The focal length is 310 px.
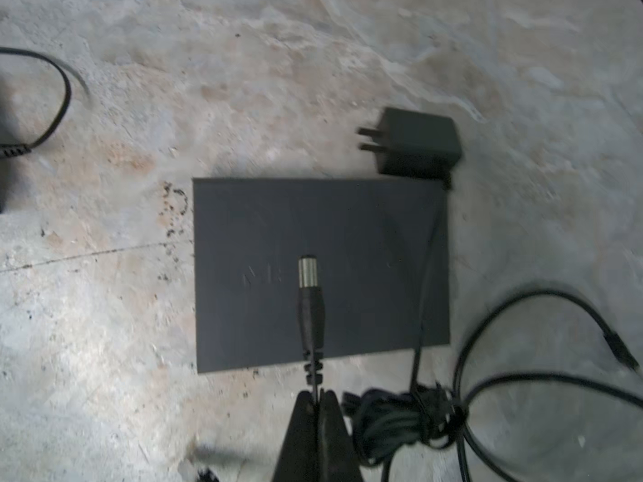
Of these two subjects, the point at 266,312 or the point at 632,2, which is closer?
the point at 266,312

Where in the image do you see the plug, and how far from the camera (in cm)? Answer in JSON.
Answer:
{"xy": [307, 289], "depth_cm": 9.1}

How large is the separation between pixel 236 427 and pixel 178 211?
0.135m

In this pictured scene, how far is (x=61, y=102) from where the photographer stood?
0.173 meters

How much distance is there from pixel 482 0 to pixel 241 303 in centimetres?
27.8

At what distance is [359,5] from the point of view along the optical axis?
0.214 metres

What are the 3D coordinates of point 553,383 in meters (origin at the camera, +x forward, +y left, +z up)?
(0.258, -0.189, -0.109)

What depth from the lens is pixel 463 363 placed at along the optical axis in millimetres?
234

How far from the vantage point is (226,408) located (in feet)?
0.651

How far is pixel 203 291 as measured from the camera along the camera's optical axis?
170 millimetres

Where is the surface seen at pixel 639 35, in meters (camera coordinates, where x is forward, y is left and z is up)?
(0.276, -0.286, 0.175)

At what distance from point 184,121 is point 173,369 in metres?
0.145

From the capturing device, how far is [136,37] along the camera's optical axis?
0.595 feet

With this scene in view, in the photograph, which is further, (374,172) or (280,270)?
(374,172)

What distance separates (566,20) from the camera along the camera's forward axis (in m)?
0.256

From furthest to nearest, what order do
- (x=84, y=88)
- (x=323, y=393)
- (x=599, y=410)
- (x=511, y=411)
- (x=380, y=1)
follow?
(x=599, y=410) → (x=511, y=411) → (x=380, y=1) → (x=84, y=88) → (x=323, y=393)

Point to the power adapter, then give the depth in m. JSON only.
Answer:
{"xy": [416, 144], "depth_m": 0.188}

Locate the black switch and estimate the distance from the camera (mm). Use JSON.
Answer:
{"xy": [362, 256], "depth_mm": 192}

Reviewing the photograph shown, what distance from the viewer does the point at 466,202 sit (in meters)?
0.237

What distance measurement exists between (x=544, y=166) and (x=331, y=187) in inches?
7.49
